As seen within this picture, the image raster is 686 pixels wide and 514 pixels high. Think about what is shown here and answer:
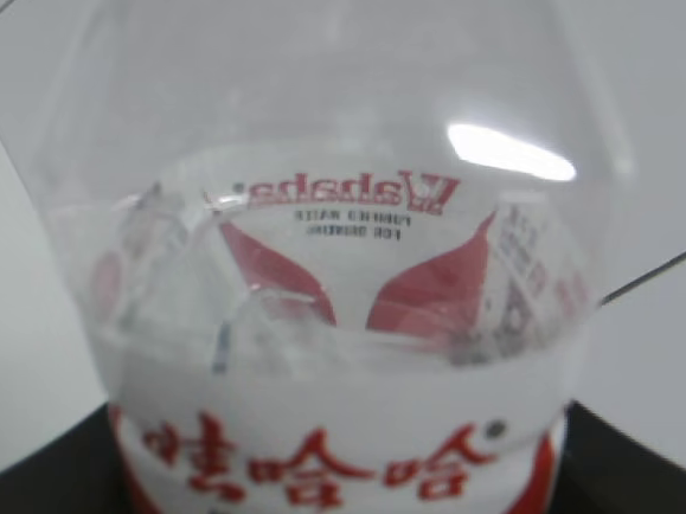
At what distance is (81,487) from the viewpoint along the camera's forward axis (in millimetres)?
69

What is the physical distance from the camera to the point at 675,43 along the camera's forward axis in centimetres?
27.9

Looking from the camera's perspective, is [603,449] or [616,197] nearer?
[603,449]

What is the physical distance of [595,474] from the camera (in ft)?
0.225

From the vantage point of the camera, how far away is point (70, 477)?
7.1 cm

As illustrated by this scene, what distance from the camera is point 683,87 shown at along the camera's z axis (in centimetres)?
28.1

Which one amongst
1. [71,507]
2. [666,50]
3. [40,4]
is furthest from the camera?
[40,4]

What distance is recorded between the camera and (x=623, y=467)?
2.77 inches

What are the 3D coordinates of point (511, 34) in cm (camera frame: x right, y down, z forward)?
(8.7, -11.4, 30.0)

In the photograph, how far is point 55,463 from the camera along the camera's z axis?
7.5 cm

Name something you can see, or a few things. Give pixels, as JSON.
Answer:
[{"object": "bottle", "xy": [337, 340]}]

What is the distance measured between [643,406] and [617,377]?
0.057ft

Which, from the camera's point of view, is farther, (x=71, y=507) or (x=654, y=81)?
(x=654, y=81)

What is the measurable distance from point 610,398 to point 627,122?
0.452 feet

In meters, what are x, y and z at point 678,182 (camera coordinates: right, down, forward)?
(0.165, -0.036, 0.288)

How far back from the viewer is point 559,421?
8.3 centimetres

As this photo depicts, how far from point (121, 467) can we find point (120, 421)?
0.011 metres
